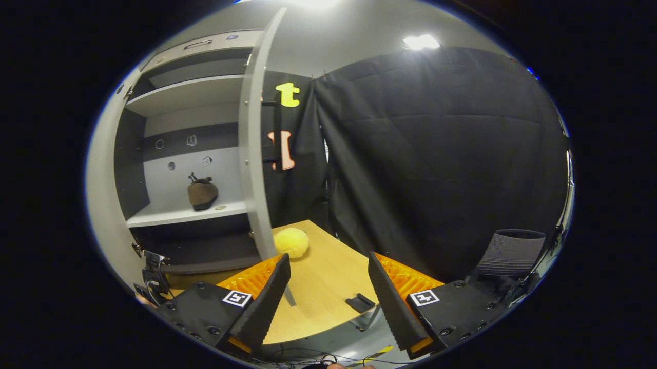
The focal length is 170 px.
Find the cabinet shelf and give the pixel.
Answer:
[179,213]

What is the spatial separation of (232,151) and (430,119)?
93.4 cm

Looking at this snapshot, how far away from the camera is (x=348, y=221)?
1.128 m

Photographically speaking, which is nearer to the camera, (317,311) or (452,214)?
(317,311)

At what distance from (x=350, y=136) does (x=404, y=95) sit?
46.0 centimetres

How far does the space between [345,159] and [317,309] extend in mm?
959

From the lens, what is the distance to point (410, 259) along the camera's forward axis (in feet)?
2.707

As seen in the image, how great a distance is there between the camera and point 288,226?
0.991 metres

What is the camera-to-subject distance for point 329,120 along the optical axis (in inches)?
44.20

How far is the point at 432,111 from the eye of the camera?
0.602m

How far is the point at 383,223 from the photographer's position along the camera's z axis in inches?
36.31

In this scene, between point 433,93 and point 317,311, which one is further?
point 433,93

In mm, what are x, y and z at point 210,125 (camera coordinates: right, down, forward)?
(-505, -302, 512)

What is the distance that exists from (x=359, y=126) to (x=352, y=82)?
0.400m

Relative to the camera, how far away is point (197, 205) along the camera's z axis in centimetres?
35.1

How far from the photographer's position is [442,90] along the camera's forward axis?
0.522m

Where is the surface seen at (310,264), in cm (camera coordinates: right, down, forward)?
(-8.0, 35.8, 61.1)
